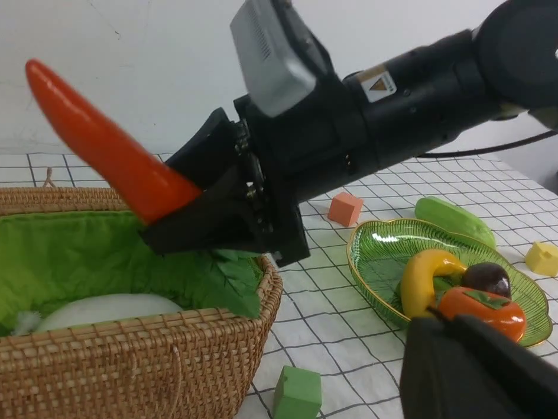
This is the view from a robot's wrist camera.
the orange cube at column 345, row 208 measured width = 4.5 centimeters
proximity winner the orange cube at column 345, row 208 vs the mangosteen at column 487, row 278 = the mangosteen
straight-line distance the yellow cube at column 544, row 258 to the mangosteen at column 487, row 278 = 21.5 centimeters
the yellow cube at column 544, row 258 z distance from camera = 77.2 centimeters
